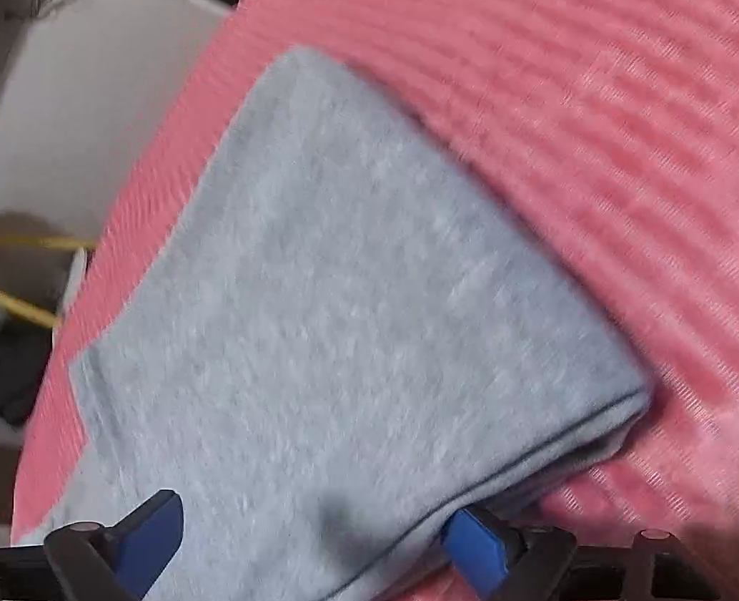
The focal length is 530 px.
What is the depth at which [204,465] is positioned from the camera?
0.224 metres

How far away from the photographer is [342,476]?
6.47 inches

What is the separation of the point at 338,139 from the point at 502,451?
150 millimetres

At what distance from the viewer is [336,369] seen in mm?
185

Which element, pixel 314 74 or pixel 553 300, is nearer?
pixel 553 300

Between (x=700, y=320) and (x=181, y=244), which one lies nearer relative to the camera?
(x=700, y=320)

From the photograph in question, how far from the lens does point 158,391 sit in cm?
28.2

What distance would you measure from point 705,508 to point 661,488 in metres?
0.013

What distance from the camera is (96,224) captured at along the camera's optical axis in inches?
76.75

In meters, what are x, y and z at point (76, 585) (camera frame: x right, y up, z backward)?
(-0.043, -0.041, -0.064)

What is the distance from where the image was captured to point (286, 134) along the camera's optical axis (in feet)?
0.844

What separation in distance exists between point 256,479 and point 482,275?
113 mm

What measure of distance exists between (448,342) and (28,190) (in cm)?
210.4

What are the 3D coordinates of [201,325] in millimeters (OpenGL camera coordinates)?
(-85, -11, -267)

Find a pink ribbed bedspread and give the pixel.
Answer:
(660, 104)

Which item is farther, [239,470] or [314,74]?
[314,74]

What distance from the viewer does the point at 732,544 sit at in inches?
3.76

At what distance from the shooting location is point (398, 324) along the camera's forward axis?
171mm
